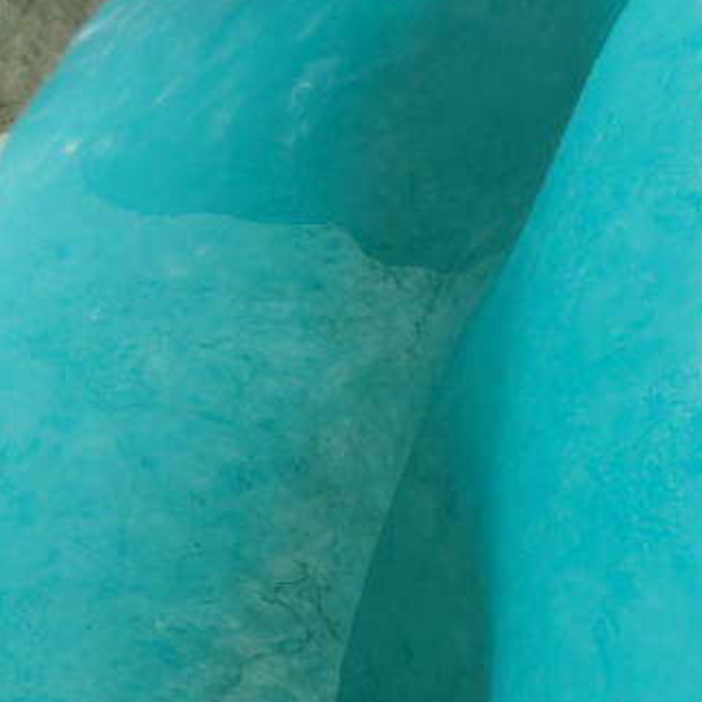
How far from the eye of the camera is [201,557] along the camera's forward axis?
11690 millimetres

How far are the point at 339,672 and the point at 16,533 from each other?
565 cm

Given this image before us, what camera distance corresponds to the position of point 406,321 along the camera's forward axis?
13.2 m

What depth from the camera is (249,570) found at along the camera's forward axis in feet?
38.7

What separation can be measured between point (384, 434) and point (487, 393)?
3.06m

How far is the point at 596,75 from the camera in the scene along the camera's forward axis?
26.3 ft

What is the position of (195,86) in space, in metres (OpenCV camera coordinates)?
(-2.84, -4.99, 15.22)

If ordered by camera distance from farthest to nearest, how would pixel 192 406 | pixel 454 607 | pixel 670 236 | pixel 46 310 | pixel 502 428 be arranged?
1. pixel 46 310
2. pixel 192 406
3. pixel 454 607
4. pixel 502 428
5. pixel 670 236

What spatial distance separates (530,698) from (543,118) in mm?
11817

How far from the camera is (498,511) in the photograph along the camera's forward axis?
311 inches

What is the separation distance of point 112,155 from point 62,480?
20.7 ft

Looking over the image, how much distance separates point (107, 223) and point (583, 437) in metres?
10.8

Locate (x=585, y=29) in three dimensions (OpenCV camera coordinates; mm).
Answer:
(4453, -5886, 13446)

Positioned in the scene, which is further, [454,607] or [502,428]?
[454,607]

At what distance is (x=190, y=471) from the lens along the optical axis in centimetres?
1196

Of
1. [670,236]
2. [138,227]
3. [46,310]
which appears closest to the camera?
[670,236]

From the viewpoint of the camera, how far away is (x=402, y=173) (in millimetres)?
15304

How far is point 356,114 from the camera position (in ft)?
52.4

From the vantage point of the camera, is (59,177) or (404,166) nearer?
(59,177)

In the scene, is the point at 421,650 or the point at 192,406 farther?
the point at 192,406

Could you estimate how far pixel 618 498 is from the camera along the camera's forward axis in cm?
503

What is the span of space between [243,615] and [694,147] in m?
9.78

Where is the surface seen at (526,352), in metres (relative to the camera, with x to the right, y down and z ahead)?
(1.88, 0.03, 7.26)
